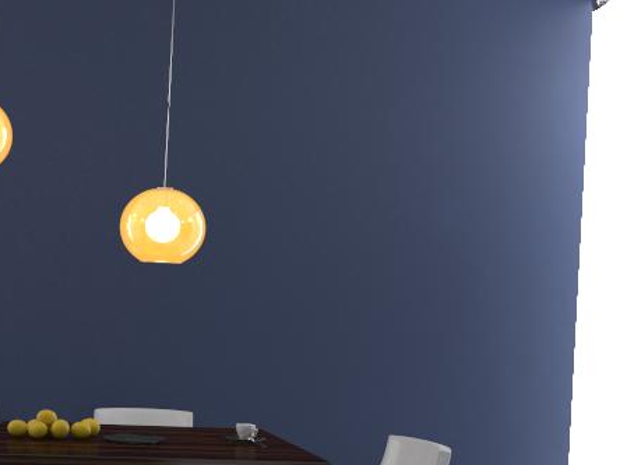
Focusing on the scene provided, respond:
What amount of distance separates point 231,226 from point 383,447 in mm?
1507

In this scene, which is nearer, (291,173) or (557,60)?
(291,173)

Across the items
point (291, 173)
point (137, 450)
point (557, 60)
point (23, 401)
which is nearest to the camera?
point (137, 450)

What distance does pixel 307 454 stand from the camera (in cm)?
493

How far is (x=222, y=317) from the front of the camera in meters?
6.75

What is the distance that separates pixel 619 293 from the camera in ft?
24.6

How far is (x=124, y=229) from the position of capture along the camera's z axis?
16.5 feet

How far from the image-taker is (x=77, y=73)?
6.58m

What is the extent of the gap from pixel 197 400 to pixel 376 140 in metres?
1.76

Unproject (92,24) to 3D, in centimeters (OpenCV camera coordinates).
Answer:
(-116, -111, 662)

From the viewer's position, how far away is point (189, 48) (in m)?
6.76

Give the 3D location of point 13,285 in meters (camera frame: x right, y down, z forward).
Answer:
(-1.57, 0.28, 6.44)

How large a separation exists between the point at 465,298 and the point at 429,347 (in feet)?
1.15

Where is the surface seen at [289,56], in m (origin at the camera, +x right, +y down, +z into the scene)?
(-0.12, -0.96, 6.91)

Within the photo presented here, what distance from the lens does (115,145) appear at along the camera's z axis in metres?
6.62

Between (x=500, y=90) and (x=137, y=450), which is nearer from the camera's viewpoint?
(x=137, y=450)

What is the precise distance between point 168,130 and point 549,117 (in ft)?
7.25

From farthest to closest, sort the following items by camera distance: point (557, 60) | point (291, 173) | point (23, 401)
1. point (557, 60)
2. point (291, 173)
3. point (23, 401)

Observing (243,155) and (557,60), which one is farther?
(557,60)

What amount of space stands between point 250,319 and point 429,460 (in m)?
1.71

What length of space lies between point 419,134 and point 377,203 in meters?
0.46

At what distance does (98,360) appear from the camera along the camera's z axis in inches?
258

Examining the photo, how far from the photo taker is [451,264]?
7122mm
